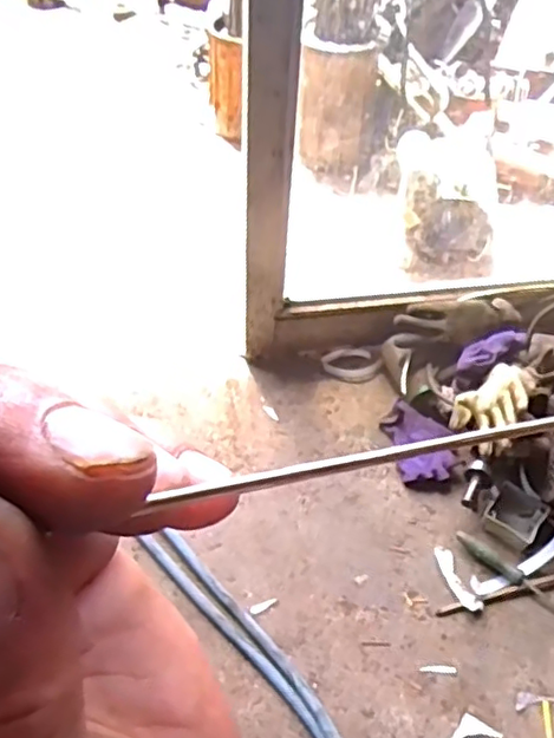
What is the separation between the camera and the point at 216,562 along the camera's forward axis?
3.134ft

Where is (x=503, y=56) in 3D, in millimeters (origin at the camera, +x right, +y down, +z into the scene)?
(512, -704, 1658)

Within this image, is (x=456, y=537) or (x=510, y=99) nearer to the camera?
(x=456, y=537)

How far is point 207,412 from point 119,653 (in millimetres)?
978

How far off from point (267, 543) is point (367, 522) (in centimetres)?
14.6

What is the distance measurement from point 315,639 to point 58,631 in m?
0.836

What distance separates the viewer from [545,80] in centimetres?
158.3

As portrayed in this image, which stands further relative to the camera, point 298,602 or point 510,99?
point 510,99

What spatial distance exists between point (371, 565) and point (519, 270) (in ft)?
2.458

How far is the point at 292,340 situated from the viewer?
113.2 centimetres

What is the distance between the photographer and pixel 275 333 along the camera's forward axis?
111.1 centimetres

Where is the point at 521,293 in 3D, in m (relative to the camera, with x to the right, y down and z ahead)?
(0.398, -0.121, 1.168)

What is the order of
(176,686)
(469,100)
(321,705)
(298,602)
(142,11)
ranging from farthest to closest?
(142,11), (469,100), (298,602), (321,705), (176,686)

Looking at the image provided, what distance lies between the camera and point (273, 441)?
1.081 m

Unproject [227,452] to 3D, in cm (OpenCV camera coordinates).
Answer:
(-7.6, 12.9, 106.7)

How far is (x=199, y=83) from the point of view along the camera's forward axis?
1692mm

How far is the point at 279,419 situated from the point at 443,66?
0.989 m

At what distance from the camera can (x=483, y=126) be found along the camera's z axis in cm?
140.5

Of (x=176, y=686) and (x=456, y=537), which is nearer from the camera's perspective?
(x=176, y=686)

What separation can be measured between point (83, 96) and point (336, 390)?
1095 mm

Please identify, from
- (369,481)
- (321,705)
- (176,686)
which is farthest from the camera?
(369,481)

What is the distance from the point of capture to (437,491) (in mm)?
1038

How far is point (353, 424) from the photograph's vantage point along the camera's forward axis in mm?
1106
